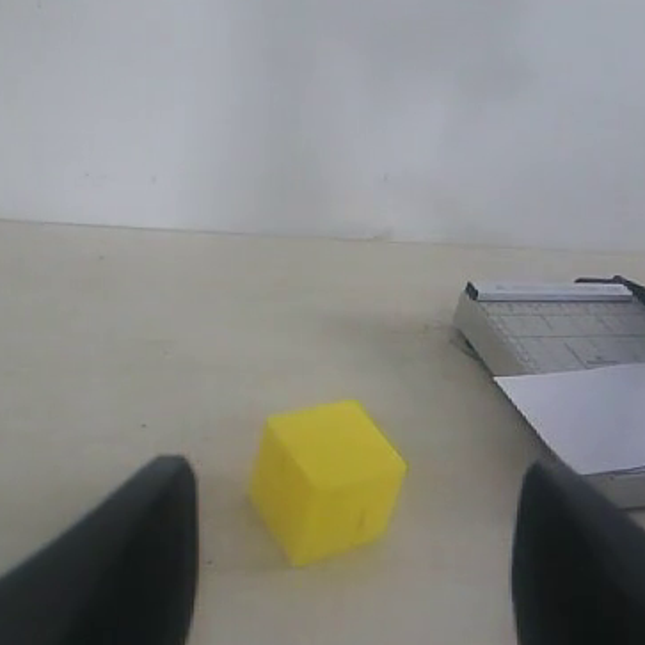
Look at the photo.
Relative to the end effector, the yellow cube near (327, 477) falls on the left.
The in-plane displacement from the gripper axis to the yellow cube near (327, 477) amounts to 1.3 cm to the left and 16.7 cm down.
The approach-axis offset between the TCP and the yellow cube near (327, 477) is 29.5 cm.
